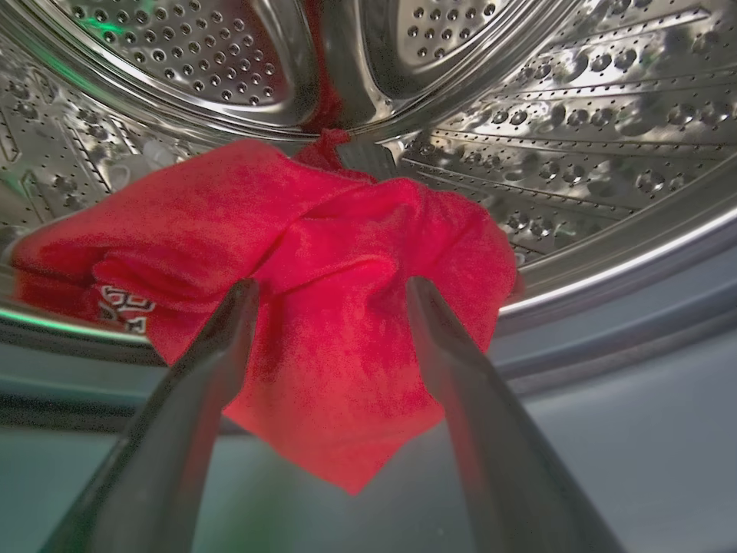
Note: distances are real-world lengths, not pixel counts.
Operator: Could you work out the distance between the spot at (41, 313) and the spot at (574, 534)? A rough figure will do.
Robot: 145 mm
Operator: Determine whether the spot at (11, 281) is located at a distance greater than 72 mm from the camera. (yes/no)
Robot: yes
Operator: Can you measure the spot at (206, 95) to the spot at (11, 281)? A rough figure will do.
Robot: 297 mm
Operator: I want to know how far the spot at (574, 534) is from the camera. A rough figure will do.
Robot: 51 mm
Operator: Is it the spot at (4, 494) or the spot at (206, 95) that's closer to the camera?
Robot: the spot at (4, 494)
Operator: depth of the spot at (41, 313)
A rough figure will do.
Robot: 110 mm
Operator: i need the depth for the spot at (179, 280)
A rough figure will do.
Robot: 118 mm
